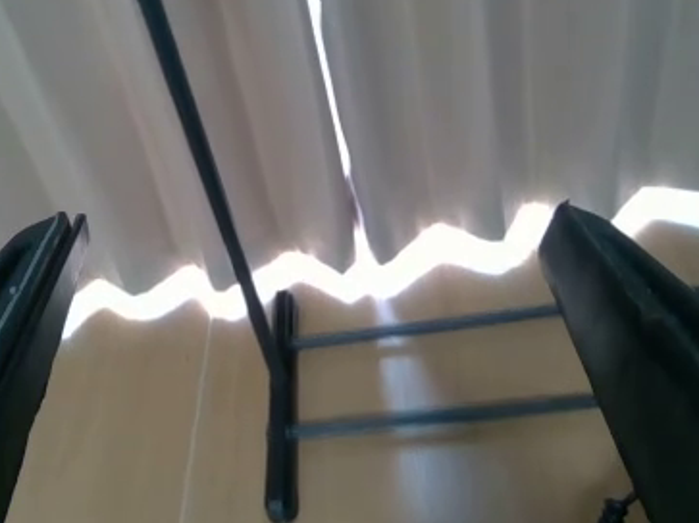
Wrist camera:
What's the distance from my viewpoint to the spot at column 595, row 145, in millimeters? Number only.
981

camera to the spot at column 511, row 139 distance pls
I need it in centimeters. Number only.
97

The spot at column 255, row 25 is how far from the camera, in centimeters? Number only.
84

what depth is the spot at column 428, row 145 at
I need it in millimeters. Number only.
972

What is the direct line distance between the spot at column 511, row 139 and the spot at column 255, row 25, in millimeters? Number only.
411

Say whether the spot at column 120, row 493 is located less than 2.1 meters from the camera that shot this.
Yes.

